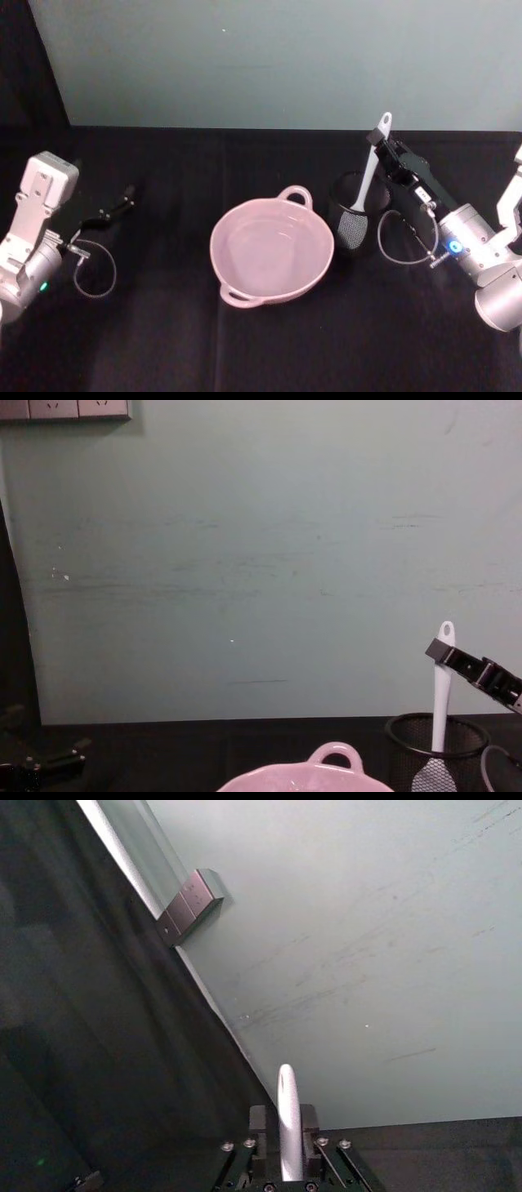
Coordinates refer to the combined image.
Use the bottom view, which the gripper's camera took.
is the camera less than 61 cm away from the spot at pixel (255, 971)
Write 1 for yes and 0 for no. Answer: 0
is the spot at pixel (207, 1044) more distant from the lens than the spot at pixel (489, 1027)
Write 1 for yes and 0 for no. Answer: 1
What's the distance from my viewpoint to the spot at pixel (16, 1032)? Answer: 76.9 cm
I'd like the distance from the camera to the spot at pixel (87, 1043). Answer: 84.7 cm
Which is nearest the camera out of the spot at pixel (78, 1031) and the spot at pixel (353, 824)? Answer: The spot at pixel (353, 824)
